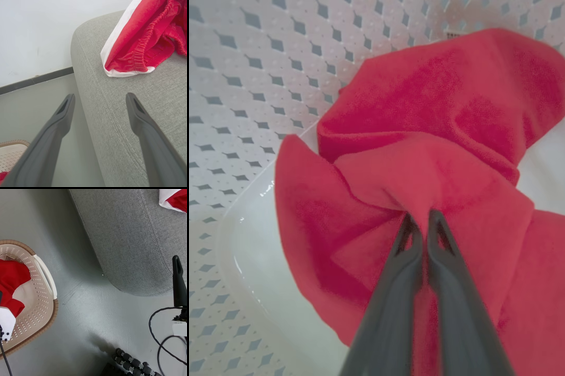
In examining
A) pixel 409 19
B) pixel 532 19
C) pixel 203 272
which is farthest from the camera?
pixel 203 272

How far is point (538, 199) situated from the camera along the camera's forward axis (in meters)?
0.173

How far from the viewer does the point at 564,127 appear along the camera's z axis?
14.2 cm

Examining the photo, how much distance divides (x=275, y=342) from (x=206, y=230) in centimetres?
9.8

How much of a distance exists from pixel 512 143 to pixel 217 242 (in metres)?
0.226

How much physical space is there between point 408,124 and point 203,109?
0.350 ft

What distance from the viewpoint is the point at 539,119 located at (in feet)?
0.456

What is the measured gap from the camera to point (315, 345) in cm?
20.2

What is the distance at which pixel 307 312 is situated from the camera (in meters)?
0.212

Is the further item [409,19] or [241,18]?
[409,19]

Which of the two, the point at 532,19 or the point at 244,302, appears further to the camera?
the point at 244,302

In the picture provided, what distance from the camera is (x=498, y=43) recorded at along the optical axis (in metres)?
0.133

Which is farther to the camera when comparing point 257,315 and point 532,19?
point 257,315

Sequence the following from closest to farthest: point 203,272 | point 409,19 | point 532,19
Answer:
point 532,19 < point 409,19 < point 203,272

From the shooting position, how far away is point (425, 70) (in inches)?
5.51

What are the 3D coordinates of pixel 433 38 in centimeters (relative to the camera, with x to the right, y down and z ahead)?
(4.2, -11.3, 18.8)

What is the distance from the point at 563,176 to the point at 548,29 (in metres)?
0.094

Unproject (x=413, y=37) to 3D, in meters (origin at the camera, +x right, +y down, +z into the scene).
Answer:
(0.027, -0.111, 0.188)

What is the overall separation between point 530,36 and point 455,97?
0.056m

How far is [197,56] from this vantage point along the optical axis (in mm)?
141

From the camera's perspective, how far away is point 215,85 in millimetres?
149

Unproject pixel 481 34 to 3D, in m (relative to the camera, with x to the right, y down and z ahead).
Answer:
(0.058, -0.086, 0.135)

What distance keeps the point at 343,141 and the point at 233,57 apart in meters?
0.069
